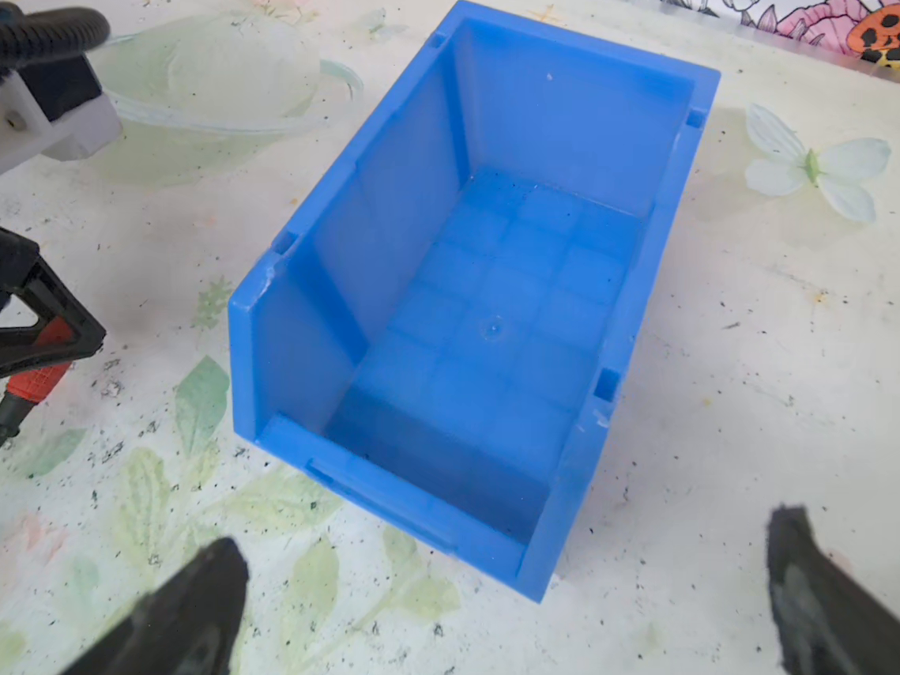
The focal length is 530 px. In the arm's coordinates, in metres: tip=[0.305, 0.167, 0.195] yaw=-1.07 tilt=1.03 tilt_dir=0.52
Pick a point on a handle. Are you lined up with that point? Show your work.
Handle: pixel (37, 375)
Spot straight below the gripper: (512, 591)
Error right in the picture ~ -0.236 m
Error up in the picture ~ 0.090 m
Picture right, in the arm's axes = (cos(yaw), sin(yaw)) = (cos(-1.07), sin(-1.07)) = (0.480, -0.877)
Picture up, in the arm's axes = (-sin(yaw), cos(yaw)) = (0.877, 0.480)
Move = error right * picture right + error up * picture up = -0.236 * (0.480, -0.877) + 0.090 * (0.877, 0.480) = (-0.034, 0.250) m
Goal = tip + move = (0.305, 0.167) + (-0.034, 0.250) = (0.271, 0.417) m
Length of the move = sqrt((-0.034)**2 + 0.250**2) = 0.252 m
Lined up (within 0.02 m)? 0.252 >= 0.02, so no
